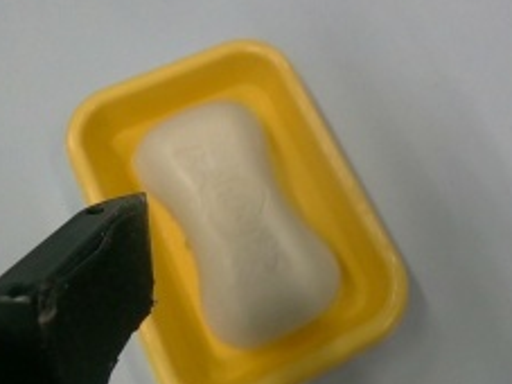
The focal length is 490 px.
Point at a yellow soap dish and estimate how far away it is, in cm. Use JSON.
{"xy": [217, 378], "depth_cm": 16.8}
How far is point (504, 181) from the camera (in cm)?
22.8
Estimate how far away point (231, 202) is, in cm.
17.1
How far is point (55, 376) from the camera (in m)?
0.063
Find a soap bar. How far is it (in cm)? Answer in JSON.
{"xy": [267, 267], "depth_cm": 16.5}
